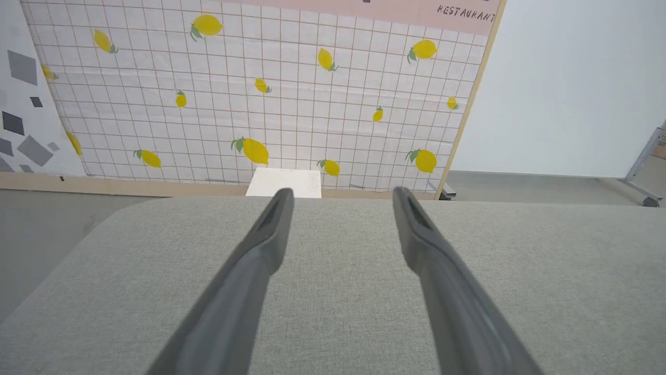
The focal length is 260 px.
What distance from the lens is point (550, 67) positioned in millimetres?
879

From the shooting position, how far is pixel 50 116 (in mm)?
676

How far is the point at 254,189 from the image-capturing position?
718 millimetres

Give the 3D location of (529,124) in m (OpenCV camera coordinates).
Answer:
(0.781, -0.211, 0.986)

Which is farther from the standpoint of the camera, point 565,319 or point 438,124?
point 438,124

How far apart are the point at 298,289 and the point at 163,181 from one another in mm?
777

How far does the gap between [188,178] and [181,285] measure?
67.9 cm

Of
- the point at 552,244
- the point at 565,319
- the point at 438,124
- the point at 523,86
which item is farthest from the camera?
the point at 523,86

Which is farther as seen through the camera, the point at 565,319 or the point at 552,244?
the point at 552,244

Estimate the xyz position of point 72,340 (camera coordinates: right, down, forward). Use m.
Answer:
(-0.197, 0.124, 0.181)

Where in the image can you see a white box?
(283, 182)

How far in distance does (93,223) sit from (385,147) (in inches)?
35.06

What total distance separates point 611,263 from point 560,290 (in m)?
0.12

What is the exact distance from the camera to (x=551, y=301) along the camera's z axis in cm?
23.6

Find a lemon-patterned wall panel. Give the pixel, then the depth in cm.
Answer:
[259, 93], 70.1 cm

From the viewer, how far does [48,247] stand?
2.072 ft

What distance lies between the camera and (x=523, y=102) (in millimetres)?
939

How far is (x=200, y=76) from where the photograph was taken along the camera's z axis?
0.67 m

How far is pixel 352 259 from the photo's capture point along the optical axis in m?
0.27
